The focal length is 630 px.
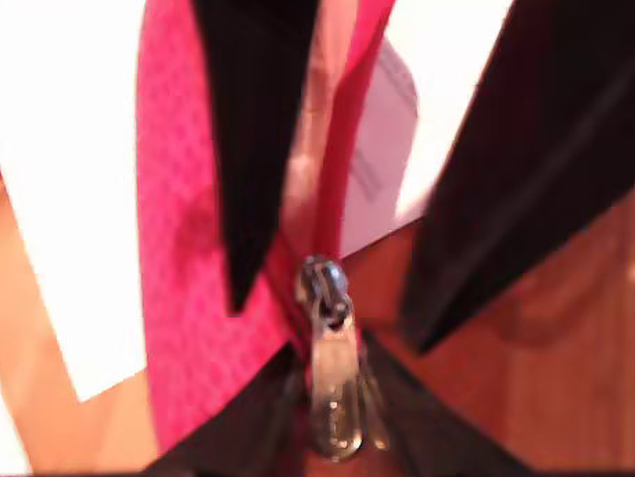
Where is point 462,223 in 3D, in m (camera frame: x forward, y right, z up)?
(0.086, 0.020, 0.002)

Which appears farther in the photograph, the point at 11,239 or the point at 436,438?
the point at 11,239

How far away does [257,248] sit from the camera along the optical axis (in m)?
0.08

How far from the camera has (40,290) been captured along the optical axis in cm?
26.0

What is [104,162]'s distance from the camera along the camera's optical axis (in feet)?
0.90

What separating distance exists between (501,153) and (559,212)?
0.01 meters

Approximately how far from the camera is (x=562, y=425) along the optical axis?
212 mm

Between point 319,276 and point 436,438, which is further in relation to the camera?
point 319,276

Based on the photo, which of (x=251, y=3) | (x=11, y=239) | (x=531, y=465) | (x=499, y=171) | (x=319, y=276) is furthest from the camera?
(x=11, y=239)

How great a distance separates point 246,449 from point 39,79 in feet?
0.86

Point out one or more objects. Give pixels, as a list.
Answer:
- red zip track [363, 56]

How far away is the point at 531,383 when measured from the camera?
0.22 m

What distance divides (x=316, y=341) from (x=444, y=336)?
0.100 feet

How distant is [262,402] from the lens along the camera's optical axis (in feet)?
0.33

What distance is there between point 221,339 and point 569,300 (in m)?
0.14

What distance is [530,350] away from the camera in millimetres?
221

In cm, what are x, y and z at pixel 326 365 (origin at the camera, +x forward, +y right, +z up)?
(11.2, 0.2, -2.3)

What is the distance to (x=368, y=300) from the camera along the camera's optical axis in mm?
236
